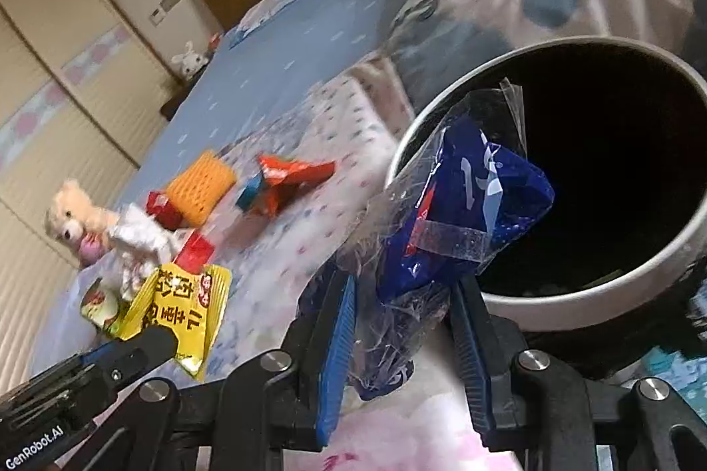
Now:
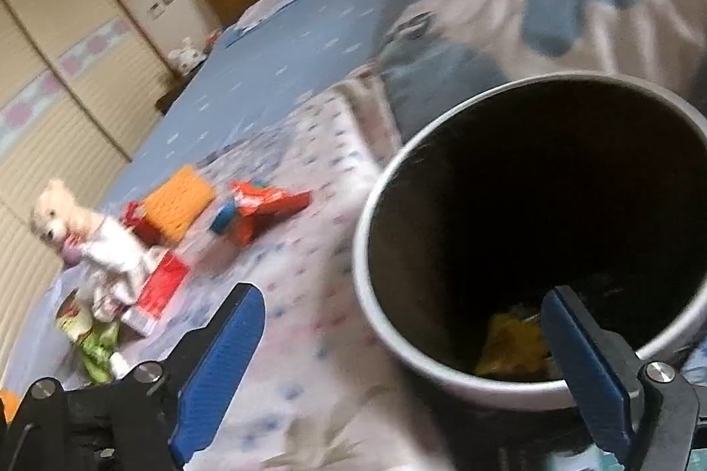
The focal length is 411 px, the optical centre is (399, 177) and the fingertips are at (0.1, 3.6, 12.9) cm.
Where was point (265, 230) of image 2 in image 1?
[290, 201]
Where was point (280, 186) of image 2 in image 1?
[303, 161]
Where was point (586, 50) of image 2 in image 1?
[583, 20]
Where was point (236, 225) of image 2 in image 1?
[262, 199]
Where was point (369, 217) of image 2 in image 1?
[394, 178]
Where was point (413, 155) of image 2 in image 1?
[430, 118]
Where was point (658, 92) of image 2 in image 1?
[654, 49]
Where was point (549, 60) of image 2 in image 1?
[549, 30]
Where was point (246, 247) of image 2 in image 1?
[273, 219]
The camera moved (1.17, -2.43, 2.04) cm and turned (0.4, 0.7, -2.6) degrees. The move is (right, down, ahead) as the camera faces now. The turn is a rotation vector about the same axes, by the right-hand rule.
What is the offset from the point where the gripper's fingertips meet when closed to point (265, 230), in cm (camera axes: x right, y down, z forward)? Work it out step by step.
Same point in image 1: (290, 201)
Lens distortion: small
Without the rotation = (290, 201) rotated by (-0.4, -0.7, 2.6) degrees = (284, 199)
Parallax in y = 199 - 230 = -31 px
Pixels from centre = 199 - 177 = 22 px
Depth = (focal length * move down - pixels from centre * move ahead) / parallax = (411 * (-2.43) - 22 * 2.04) / (-31) = (-998.73 - 44.88) / (-31) = -1043.61 / (-31) = 33.7 cm
Right of the camera: about -11.6 cm
Down from the camera: about 4.5 cm
From the fingertips = (right, down, depth) - fingertips = (-11.6, 4.5, 33.7) - (0.1, 3.6, 12.9) = (-11.7, 0.9, 20.8) cm
Between the fingers? no
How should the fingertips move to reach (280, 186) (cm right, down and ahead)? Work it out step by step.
Same point in image 1: (303, 161)
Lens distortion: small
Without the rotation = (303, 161) rotated by (-0.4, -0.7, 2.6) degrees = (298, 159)
Parallax in y = 159 - 186 = -27 px
Pixels from centre = 159 - 177 = -18 px
Depth = (focal length * move down - pixels from centre * move ahead) / parallax = (411 * (-2.43) - (-18) * 2.04) / (-27) = (-998.73 - (-36.72)) / (-27) = -962.01 / (-27) = 35.6 cm
Right of the camera: about -10.6 cm
Down from the camera: about 0.8 cm
From the fingertips = (right, down, depth) - fingertips = (-10.6, 0.8, 35.6) - (0.1, 3.6, 12.9) = (-10.7, -2.8, 22.7) cm
Between the fingers? no
